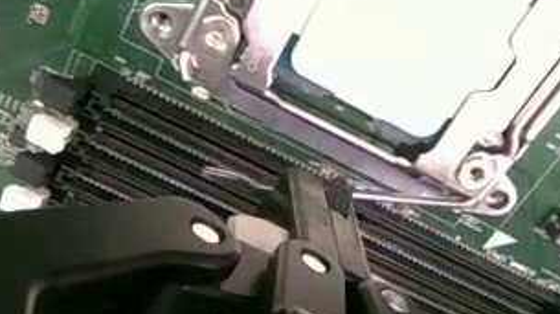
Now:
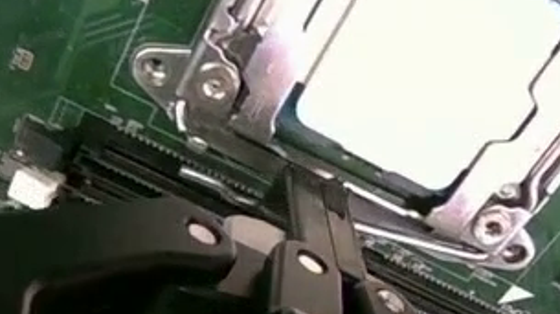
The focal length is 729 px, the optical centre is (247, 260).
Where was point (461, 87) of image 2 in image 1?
[445, 38]
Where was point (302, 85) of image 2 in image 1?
[297, 36]
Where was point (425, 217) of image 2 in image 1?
[413, 164]
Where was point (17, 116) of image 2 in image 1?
[34, 68]
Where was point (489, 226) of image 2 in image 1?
[473, 172]
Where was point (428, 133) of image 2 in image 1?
[415, 82]
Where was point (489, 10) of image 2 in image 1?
out of view
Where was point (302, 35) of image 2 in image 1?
out of view
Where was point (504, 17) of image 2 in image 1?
out of view
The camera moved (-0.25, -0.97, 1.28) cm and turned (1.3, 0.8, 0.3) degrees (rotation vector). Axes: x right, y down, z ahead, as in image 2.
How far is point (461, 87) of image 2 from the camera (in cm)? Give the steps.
Match in image 1: (445, 38)
Lens distortion: small
With the camera's turn undone = (445, 38) rotated by (-1.3, -0.8, -0.3) degrees = (432, 56)
Parallax in y = 56 - 87 = -31 px
Pixels from centre = 56 - 260 = -204 px
Depth = (focal length * move down - pixels from centre * move ahead) / parallax = (729 * (-0.97) - (-204) * 1.28) / (-31) = (-707.13 - (-261.12)) / (-31) = -446.01 / (-31) = 14.4 cm
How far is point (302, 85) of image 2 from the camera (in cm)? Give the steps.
Match in image 1: (297, 36)
Lens distortion: small
With the camera's turn undone = (297, 36) rotated by (-1.3, -0.8, -0.3) degrees = (285, 54)
Parallax in y = 54 - 85 = -31 px
Pixels from centre = 54 - 260 = -206 px
Depth = (focal length * move down - pixels from centre * move ahead) / parallax = (729 * (-0.97) - (-206) * 1.28) / (-31) = (-707.13 - (-263.68)) / (-31) = -443.45 / (-31) = 14.3 cm
